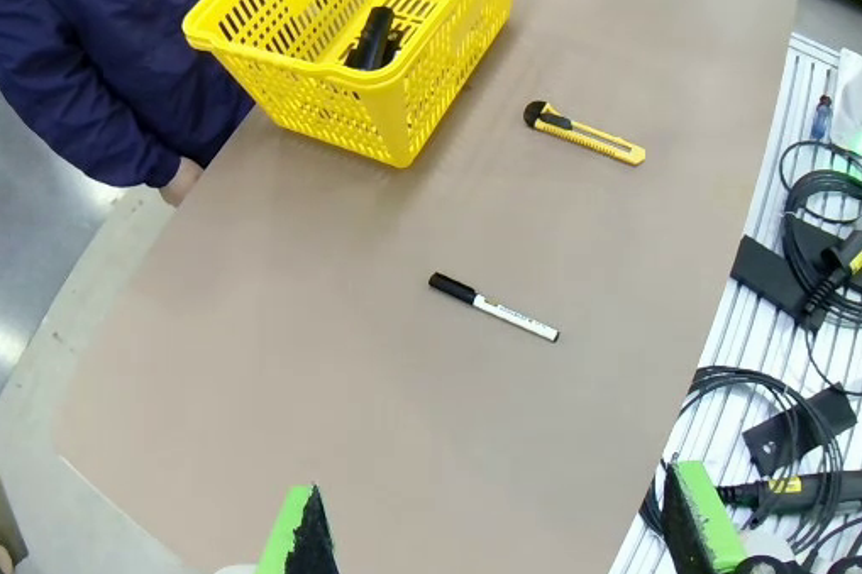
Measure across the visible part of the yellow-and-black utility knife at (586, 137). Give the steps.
Real size ≈ 14.1 cm
Edge pixels: (525, 108), (639, 162)
Size in pixels = √((639 − 525)² + (162 − 108)²) = 126 px
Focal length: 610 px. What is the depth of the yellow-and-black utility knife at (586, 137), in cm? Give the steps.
Distance from the camera = focal length × real size / size in pixels = 610 × 14.1 / 126 = 68.3 cm
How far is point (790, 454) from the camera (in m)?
0.622
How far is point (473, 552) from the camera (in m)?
0.509
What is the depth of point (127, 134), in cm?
78.8
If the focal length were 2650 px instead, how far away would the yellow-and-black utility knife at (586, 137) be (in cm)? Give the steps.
Distance from the camera = focal length × real size / size in pixels = 2650 × 14.1 / 126 = 296.5 cm
